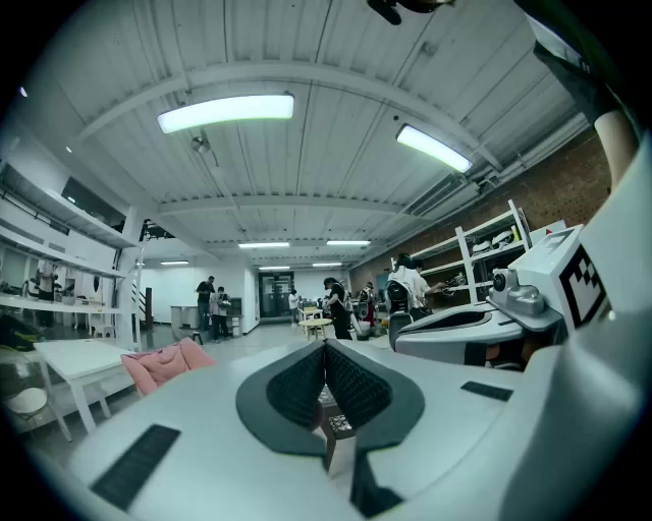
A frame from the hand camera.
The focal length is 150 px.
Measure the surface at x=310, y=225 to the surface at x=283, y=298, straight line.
3.21 metres.
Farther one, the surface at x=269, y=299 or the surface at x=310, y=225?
The surface at x=269, y=299.
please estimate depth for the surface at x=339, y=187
2.54 metres.
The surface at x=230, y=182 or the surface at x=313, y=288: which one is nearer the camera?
The surface at x=230, y=182.
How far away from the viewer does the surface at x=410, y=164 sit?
1.99 metres.
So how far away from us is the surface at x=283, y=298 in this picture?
5.71 metres.
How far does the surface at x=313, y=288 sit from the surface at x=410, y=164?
4.74 metres.
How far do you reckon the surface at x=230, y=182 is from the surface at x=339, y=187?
1.81 metres.
